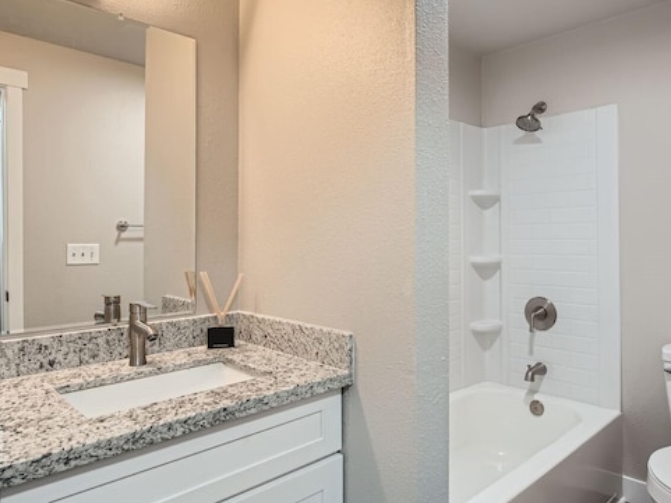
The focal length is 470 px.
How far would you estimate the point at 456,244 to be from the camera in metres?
2.71

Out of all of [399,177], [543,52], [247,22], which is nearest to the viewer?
[399,177]

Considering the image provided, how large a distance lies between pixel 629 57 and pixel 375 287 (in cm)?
210

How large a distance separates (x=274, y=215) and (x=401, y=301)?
23.5 inches

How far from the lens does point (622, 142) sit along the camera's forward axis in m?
2.35

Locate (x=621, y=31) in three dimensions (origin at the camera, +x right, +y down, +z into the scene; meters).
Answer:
(1.50, -1.16, 2.35)

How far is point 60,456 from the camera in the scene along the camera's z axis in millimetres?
850

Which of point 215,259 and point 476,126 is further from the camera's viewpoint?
point 476,126

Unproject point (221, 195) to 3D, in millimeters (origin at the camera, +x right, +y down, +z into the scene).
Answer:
(-408, -202, 1706)

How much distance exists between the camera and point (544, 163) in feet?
8.73

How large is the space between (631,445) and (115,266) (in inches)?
101

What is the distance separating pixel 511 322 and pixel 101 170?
235 centimetres

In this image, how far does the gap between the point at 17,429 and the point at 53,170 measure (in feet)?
2.50

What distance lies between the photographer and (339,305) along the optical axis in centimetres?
134

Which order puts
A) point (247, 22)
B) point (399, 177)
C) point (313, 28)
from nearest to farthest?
point (399, 177)
point (313, 28)
point (247, 22)

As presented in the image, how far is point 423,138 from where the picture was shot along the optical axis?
45.5 inches

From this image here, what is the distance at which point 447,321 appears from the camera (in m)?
1.24

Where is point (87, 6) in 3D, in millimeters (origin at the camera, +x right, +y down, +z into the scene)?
(-731, -728, 1423)

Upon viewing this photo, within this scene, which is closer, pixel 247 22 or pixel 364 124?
pixel 364 124

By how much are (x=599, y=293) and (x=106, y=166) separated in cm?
239

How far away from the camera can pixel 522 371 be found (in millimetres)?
2777

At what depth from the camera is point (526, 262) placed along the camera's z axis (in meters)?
2.74
